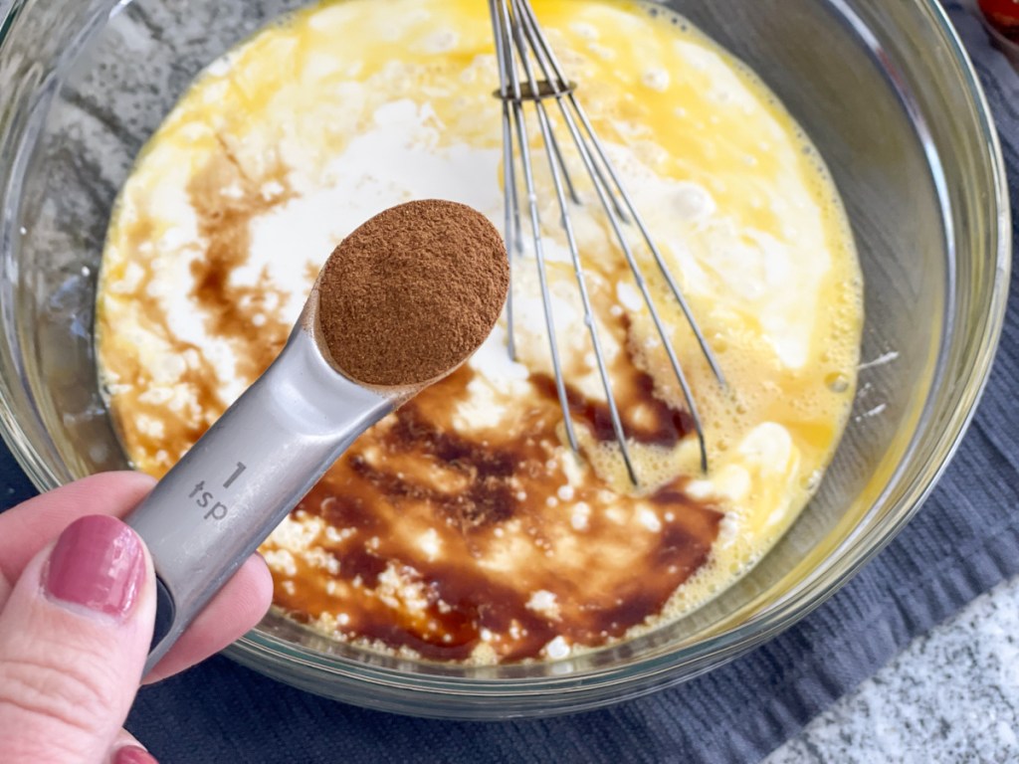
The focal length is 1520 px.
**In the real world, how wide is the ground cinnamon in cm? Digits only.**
2.3

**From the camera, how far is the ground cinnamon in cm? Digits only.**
21.0

